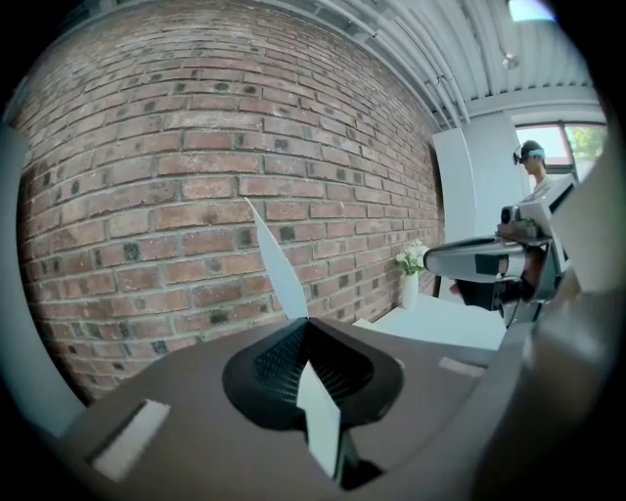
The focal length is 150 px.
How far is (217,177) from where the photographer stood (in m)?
0.271

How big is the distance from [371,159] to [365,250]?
36.9 centimetres

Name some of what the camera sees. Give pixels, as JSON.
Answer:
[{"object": "sheet", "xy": [275, 262]}]

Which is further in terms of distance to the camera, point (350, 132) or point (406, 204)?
point (406, 204)

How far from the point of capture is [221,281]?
0.295 meters

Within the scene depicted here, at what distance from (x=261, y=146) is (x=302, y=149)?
115 millimetres

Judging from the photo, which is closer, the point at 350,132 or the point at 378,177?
the point at 350,132

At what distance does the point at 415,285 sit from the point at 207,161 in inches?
34.20

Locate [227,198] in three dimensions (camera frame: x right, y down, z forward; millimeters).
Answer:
(-181, -110, 288)

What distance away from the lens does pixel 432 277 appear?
103.6 cm

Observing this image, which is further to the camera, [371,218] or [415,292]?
[415,292]

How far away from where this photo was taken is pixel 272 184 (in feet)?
1.099

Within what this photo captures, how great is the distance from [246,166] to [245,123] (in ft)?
0.397

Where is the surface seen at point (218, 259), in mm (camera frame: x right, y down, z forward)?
(-199, 24, 290)

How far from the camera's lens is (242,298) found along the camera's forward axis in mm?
321

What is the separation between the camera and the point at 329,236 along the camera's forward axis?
16.98 inches

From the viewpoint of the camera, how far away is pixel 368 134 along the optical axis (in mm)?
499

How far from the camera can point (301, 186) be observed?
0.374 meters
